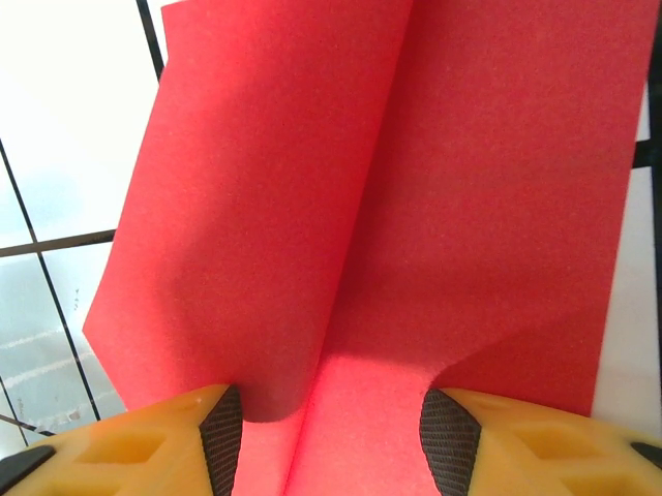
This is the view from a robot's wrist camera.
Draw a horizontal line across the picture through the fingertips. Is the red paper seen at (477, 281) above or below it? above
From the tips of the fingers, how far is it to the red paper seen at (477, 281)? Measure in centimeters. 4.2 cm
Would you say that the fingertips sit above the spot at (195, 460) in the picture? yes
